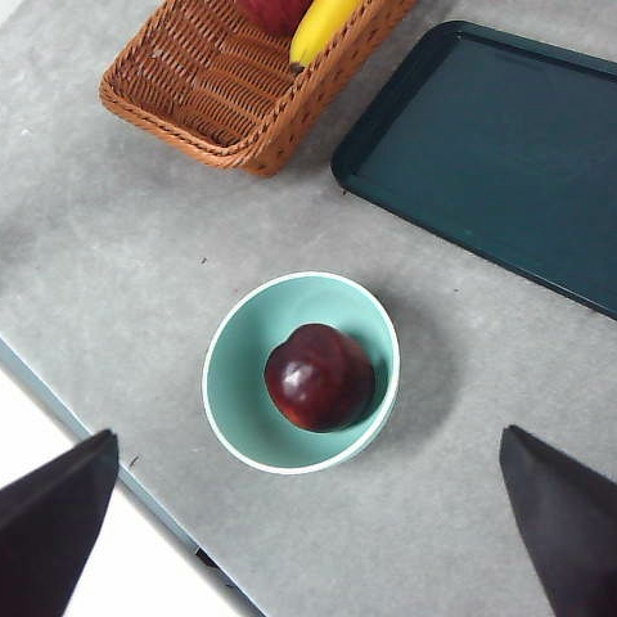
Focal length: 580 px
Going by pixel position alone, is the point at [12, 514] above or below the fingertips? below
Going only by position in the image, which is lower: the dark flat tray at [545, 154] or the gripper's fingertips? the gripper's fingertips
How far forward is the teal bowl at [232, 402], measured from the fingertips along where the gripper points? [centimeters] 21.6
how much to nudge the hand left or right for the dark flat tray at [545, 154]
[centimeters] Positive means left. -15.6
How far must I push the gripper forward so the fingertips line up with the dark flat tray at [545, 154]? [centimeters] 29.3
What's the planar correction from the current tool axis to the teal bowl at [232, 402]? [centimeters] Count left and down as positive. (5.0, 11.8)
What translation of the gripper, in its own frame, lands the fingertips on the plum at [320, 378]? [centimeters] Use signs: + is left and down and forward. (-0.5, 8.1, 18.0)
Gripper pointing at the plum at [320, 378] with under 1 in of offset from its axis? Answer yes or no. no
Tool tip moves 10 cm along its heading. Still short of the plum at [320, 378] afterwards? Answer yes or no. yes
